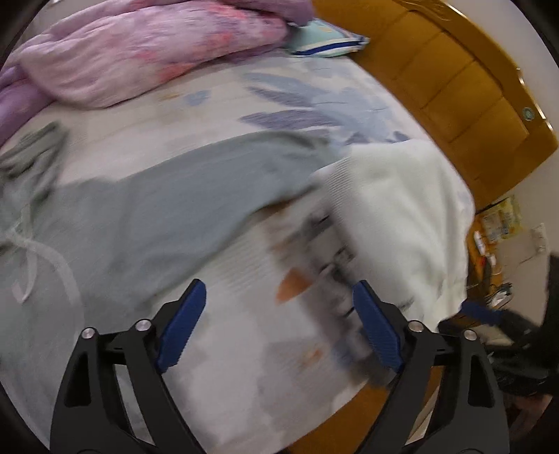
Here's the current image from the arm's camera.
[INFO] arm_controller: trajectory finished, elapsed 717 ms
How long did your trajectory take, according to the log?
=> 717 ms
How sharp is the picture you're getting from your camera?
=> Somewhat soft and blurry
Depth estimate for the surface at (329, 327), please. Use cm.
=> 29.2cm or so.
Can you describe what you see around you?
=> I'm looking down at a bed with a pale patterned sheet, where a grey garment with light drawstrings is spread out on the left and a bunched white and dark cloth lies on the right. Pink and purple patterned fabric is piled at the top, and a shiny brown padded panel is in the upper right corner. My two black gripper fingers are at the bottom edge of the view.
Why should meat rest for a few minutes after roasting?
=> Resting helps the meat hold on to its juices when it's cut.
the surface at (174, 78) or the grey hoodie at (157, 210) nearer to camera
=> The grey hoodie at (157, 210) is nearer.
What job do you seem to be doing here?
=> Handling clothes on a bed
